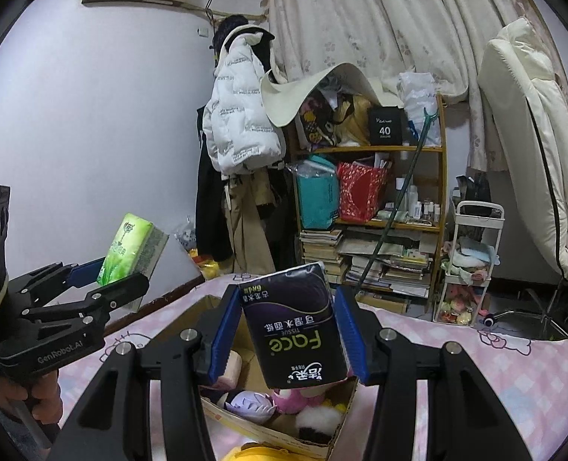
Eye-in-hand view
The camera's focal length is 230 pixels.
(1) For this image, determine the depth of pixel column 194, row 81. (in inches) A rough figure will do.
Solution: The camera is 45 inches from pixel column 194, row 81.
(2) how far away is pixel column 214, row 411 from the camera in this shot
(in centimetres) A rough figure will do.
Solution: Roughly 18 centimetres from the viewpoint.
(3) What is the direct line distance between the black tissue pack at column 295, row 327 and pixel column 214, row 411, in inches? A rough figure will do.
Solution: 7 inches or so.
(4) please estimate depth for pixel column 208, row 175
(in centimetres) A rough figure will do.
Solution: Depth: 106 centimetres.
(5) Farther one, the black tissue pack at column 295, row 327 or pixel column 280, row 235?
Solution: Pixel column 280, row 235, it's more distant.
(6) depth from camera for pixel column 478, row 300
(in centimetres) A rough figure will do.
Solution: I'd estimate 82 centimetres.
